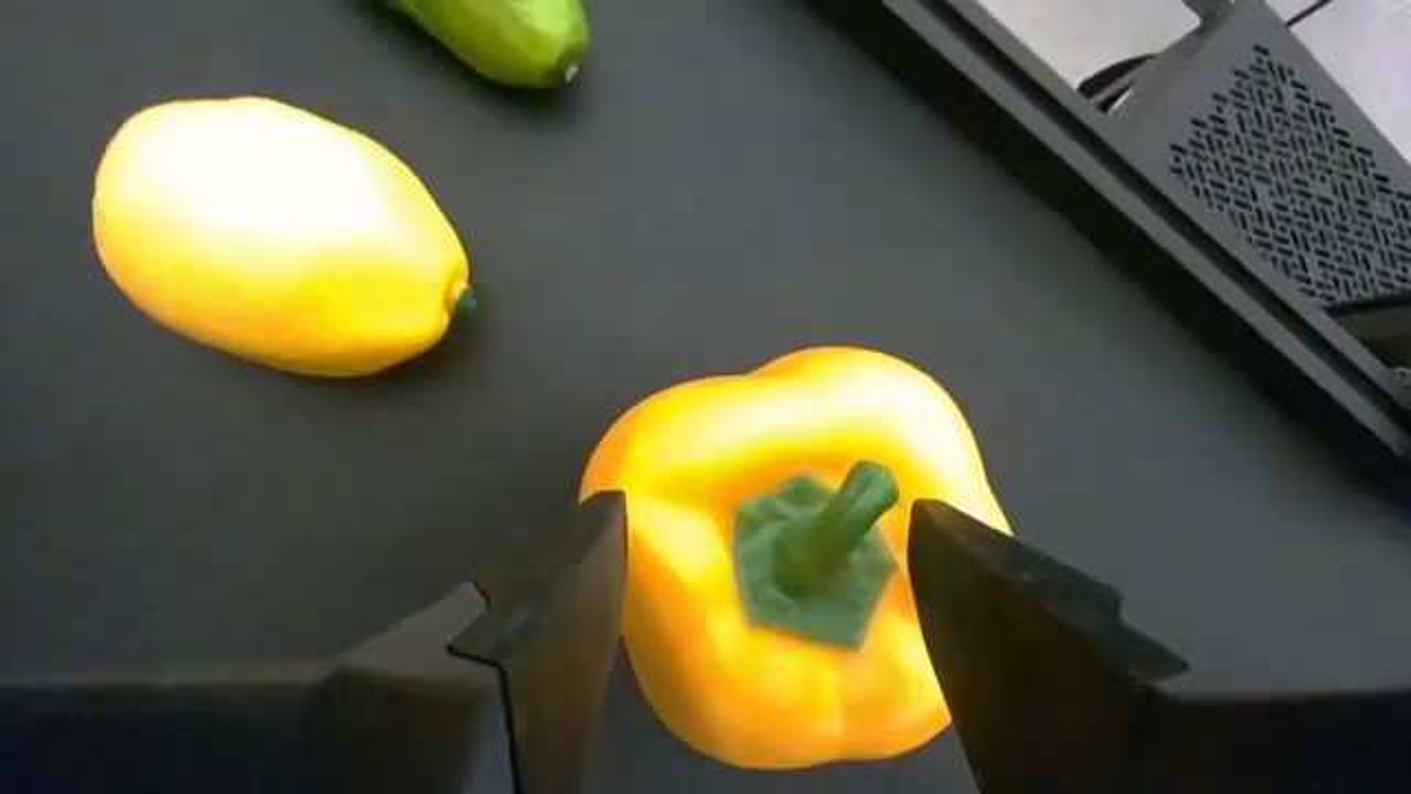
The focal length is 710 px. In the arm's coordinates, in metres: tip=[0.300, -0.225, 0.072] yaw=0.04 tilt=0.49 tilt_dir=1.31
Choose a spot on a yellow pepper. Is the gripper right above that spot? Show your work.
Yellow pepper: at (772, 464)
Spot straight below the gripper: (769, 519)
Gap right in the image ≈ 0.001 m
Gap up in the image ≈ 0.009 m
Image right, in the arm's axes = (cos(yaw), sin(yaw)) = (cos(0.04), sin(0.04)) = (0.999, 0.040)
Image up, in the arm's axes = (-sin(yaw), cos(yaw)) = (-0.040, 0.999)
Move = gap right * image right + gap up * image up = 0.001 * (0.999, 0.040) + 0.009 * (-0.040, 0.999) = (0.001, 0.009) m
Goal = tip + move = (0.300, -0.225) + (0.001, 0.009) = (0.301, -0.216) m
Distance to move = sqrt(0.001^2 + 0.009^2) = 0.009 m
Lined up (within 0.02 m)? 0.009 < 0.02, so yes
